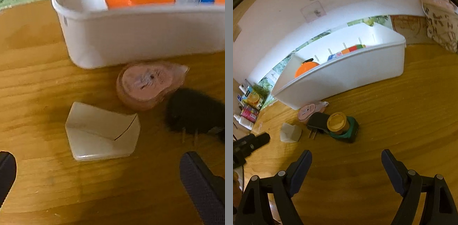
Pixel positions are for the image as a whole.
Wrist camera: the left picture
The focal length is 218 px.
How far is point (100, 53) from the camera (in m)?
0.191
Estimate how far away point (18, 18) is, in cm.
25.3
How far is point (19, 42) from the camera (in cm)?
23.5
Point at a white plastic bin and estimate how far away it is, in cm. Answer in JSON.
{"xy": [166, 35], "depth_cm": 18.0}
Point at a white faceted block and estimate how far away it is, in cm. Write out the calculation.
Pixel: (100, 135)
Edges: (65, 128), (136, 144)
Size in pixels = √((136 - 65)² + (144 - 128)²) = 73 px
True size ≈ 5.7 cm
Distance = focal length · true size / size in pixels = 218 · 5.7 / 73 = 17.0 cm
